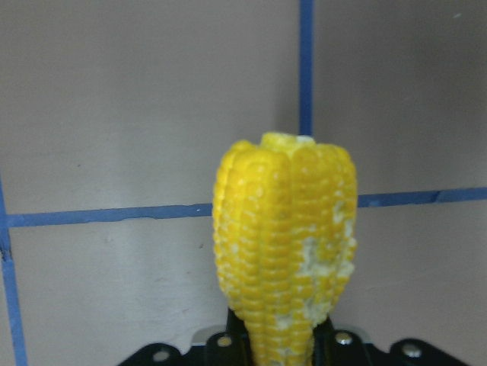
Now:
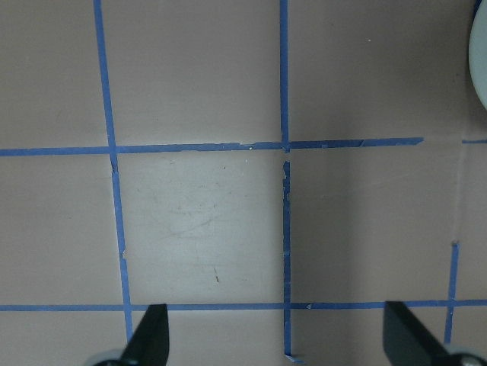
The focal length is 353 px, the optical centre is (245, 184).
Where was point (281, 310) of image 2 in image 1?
out of view
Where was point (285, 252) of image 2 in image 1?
out of view
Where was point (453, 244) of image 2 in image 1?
out of view
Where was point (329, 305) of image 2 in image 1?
out of view
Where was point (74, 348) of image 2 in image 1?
out of view
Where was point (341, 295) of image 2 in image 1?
out of view
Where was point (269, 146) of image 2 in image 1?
hidden
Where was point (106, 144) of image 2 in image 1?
out of view
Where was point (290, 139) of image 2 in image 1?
hidden
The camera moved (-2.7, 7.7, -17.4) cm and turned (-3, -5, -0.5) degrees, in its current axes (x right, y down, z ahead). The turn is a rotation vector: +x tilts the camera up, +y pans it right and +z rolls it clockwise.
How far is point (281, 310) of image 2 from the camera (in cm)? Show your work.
Match in image 1: out of view, so can't triangulate
Depth by eye ≈ 53.0 cm
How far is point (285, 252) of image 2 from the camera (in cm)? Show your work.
Match in image 1: out of view, so can't triangulate
Depth by eye ≈ 51.2 cm
